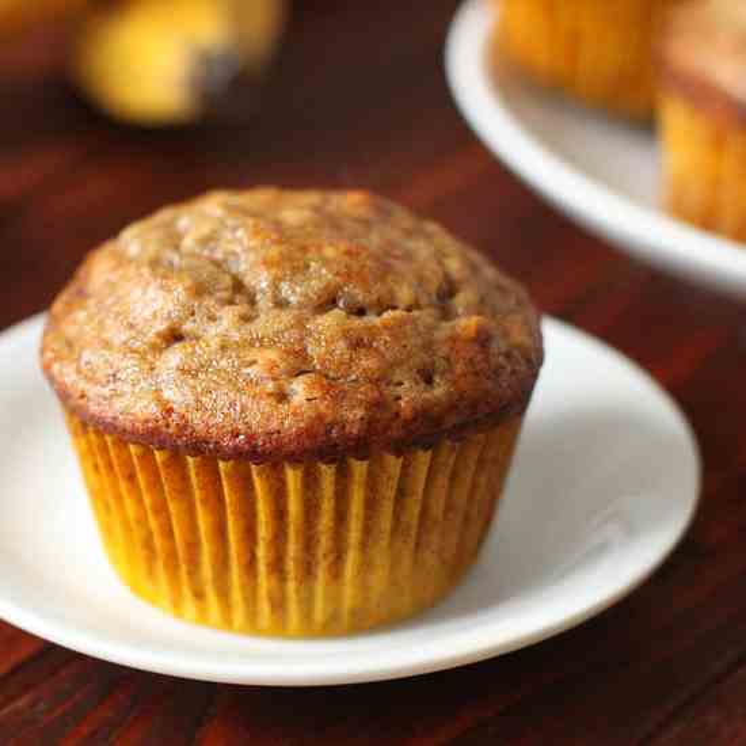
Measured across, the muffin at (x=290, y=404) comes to 70 mm.
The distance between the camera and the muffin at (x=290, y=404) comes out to 303 mm.
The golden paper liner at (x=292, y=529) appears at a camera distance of 314 mm.
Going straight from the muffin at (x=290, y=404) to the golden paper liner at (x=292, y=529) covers 22 mm.
